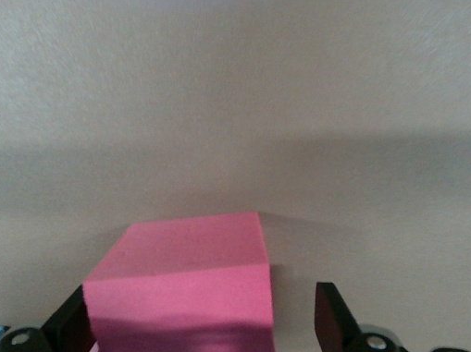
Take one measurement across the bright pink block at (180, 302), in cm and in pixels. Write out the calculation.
True size ≈ 5.8 cm
Edges: (88, 309), (270, 296)
Size in the image = √((270 - 88)² + (309 - 296)²) = 182 px
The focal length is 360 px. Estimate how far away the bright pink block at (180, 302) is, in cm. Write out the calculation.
Depth = focal length × true size / size in the image = 360 × 5.8 / 182 = 11.5 cm
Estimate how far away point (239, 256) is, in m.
0.12
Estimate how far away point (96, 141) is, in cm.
16.4
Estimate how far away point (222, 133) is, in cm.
16.4
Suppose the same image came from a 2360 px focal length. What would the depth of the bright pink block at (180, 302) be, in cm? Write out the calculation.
Depth = focal length × true size / size in the image = 2360 × 5.8 / 182 = 75.2 cm
